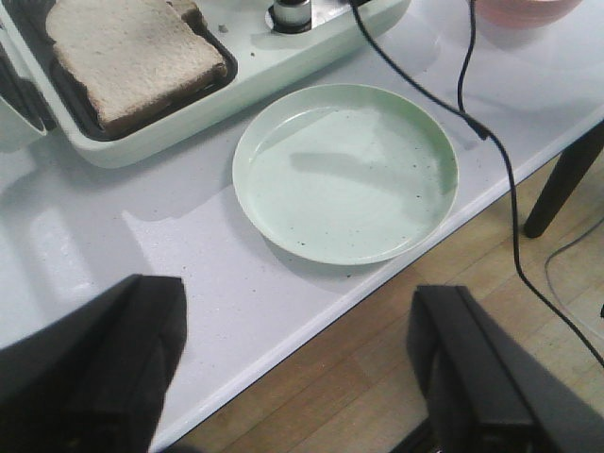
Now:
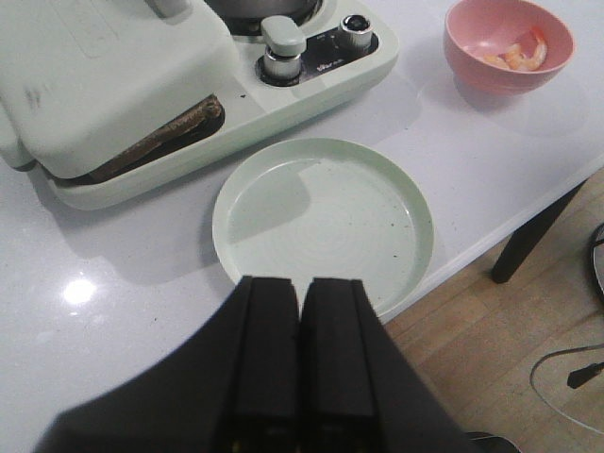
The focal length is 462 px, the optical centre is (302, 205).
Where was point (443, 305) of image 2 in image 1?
[475, 262]
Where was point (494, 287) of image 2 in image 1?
[528, 242]
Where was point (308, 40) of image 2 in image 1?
out of view
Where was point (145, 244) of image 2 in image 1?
[170, 199]
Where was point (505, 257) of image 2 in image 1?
[538, 209]
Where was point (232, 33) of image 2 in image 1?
out of view
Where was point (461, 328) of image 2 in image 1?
[495, 285]
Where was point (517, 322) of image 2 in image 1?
[553, 275]
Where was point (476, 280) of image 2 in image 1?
[508, 236]
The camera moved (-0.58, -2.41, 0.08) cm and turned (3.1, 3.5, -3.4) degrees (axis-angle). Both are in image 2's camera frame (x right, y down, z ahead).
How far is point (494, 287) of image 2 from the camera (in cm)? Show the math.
Match in image 1: (528, 242)
Lens distortion: small
Corrected for the turn = (528, 242) rotated by (-3.1, -3.5, 3.4) degrees = (492, 278)
Shift in y = 278 - 287 = -9 px, too small to triangulate
Estimated depth ≈ 126.1 cm
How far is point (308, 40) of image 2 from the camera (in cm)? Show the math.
Match in image 1: out of view, so can't triangulate
Estimated depth ≈ 45.8 cm
